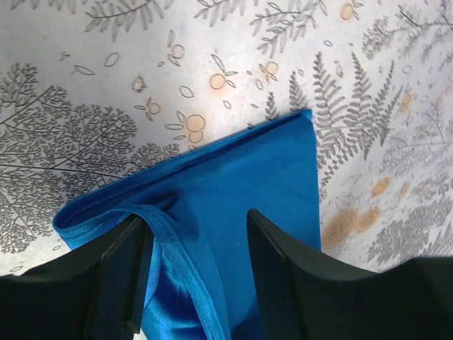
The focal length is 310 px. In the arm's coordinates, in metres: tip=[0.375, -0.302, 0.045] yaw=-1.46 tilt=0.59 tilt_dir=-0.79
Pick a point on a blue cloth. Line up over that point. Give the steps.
Blue cloth: pixel (193, 195)
Going straight down, the gripper lands at: (178, 188)
Gap right in the image: about 0.009 m
Gap up in the image: about -0.008 m
Image right, in the arm's axes = (cos(yaw), sin(yaw)) = (cos(-1.46), sin(-1.46)) = (0.111, -0.994)
Image up, in the arm's axes = (-sin(yaw), cos(yaw)) = (0.994, 0.111)
Move = gap right * image right + gap up * image up = 0.009 * (0.111, -0.994) + (-0.008) * (0.994, 0.111) = (-0.007, -0.010) m
New position = tip + move = (0.375, -0.302) + (-0.007, -0.010) = (0.368, -0.312) m
Distance to move = sqrt((-0.007)^2 + (-0.010)^2) = 0.012 m
Already lined up (within 0.02 m)? 0.012 < 0.02, so yes
